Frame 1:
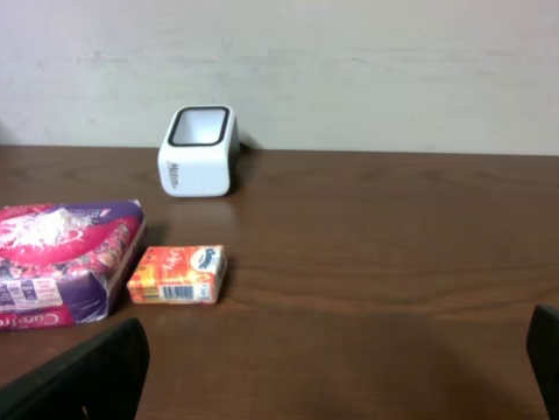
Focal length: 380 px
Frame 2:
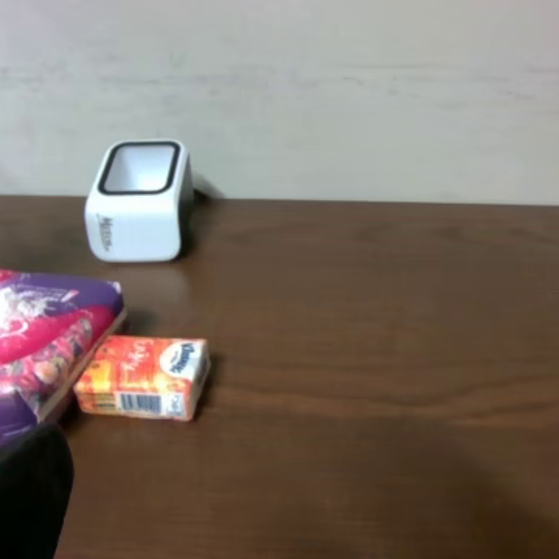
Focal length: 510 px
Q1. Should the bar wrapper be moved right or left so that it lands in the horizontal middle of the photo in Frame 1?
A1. right

